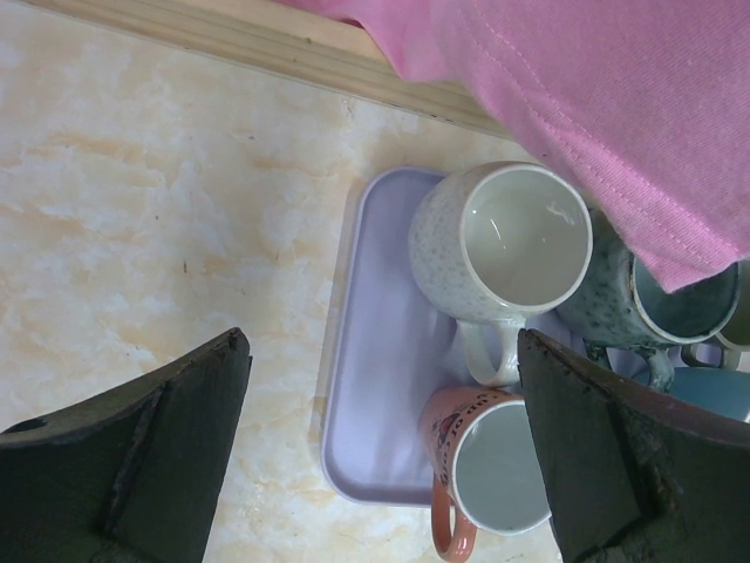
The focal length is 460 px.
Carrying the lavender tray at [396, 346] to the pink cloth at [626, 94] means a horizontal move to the right in the frame.
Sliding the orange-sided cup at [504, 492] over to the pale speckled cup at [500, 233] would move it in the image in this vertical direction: up.
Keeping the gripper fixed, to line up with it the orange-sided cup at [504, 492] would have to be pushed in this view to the left.
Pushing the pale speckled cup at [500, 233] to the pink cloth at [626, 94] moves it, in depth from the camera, closer
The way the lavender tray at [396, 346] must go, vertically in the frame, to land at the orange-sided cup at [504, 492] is down.
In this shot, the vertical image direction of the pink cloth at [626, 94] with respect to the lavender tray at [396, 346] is up.
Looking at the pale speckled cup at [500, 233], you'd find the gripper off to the left in this shot.
